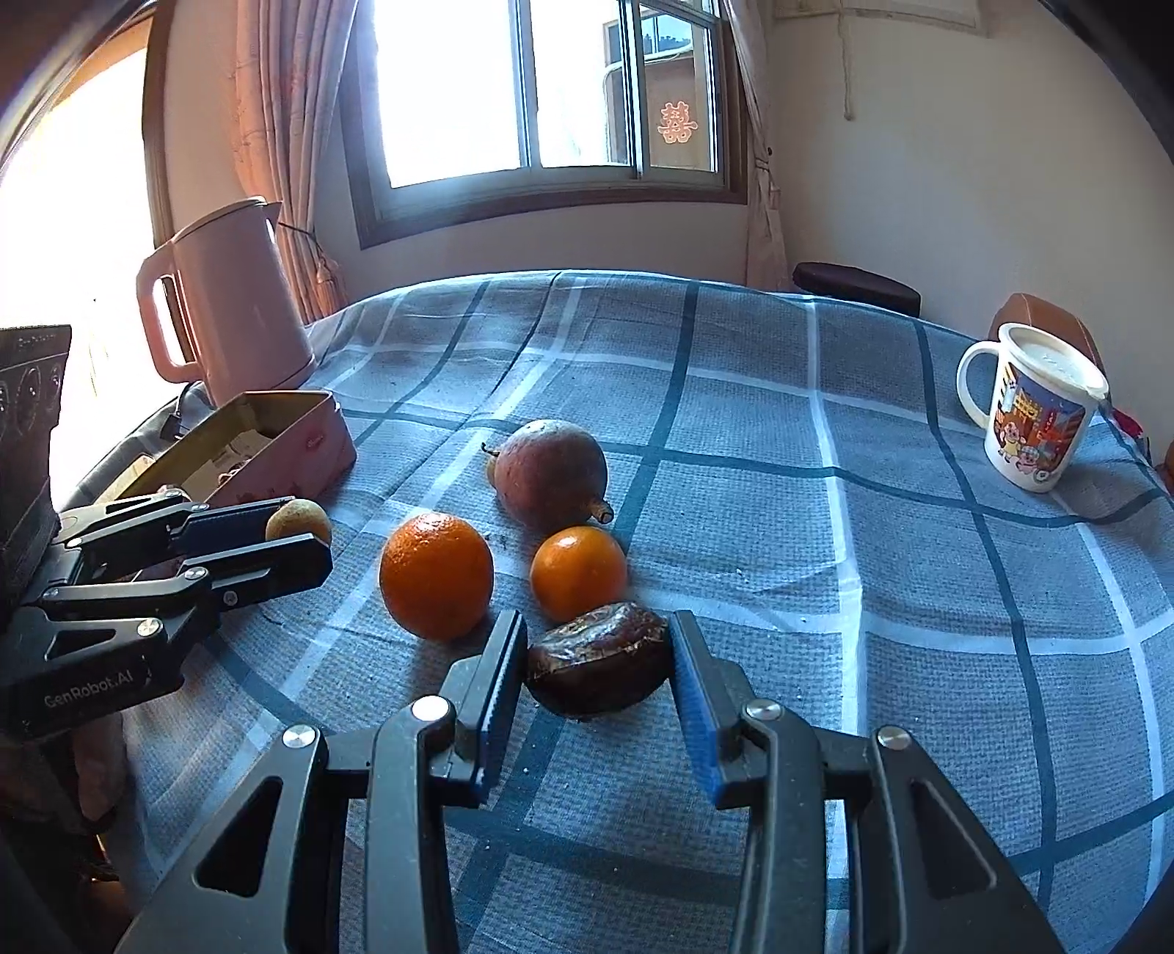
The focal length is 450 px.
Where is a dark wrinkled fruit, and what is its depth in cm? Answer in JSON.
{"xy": [599, 668], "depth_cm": 9.7}
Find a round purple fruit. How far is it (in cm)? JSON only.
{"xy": [551, 475], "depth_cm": 18.0}
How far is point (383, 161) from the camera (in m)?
0.85
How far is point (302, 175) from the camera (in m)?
0.64
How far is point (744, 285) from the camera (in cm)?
205.3
